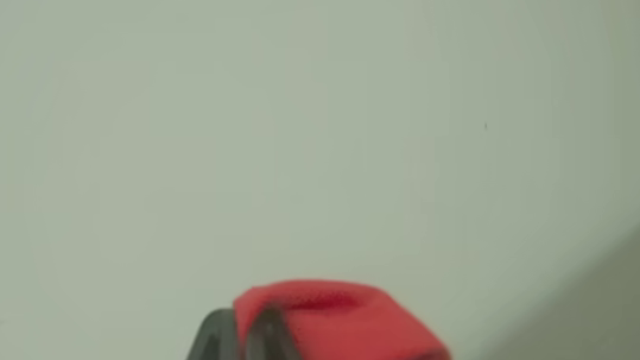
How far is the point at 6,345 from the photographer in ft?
1.402

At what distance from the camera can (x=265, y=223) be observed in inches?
23.05

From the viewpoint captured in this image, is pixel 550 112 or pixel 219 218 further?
pixel 550 112

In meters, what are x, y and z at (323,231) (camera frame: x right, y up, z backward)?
(0.004, -0.056, -0.632)

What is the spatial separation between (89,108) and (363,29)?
321 mm

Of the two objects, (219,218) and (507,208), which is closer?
(219,218)

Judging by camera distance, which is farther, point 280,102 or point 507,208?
point 507,208

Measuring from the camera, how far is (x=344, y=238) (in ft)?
2.131

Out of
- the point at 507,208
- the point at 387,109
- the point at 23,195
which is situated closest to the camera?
the point at 23,195

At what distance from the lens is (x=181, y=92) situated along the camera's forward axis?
52.9 centimetres

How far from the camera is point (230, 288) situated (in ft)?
1.834

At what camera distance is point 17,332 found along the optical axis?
43.2 centimetres

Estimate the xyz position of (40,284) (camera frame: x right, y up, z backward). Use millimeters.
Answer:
(-225, -84, -446)

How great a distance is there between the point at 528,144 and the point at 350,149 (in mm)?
328

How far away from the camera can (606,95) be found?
0.985m

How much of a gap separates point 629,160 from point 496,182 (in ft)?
1.163

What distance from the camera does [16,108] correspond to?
0.438 m

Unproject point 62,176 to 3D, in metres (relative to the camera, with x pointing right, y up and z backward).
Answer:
(-0.209, 0.004, -0.460)

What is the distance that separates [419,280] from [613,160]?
0.469 m

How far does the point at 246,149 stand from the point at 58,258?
8.11 inches

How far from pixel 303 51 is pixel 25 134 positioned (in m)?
0.291

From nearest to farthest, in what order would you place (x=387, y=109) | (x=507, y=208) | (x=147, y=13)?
1. (x=147, y=13)
2. (x=387, y=109)
3. (x=507, y=208)

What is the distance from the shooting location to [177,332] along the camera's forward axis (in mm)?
521
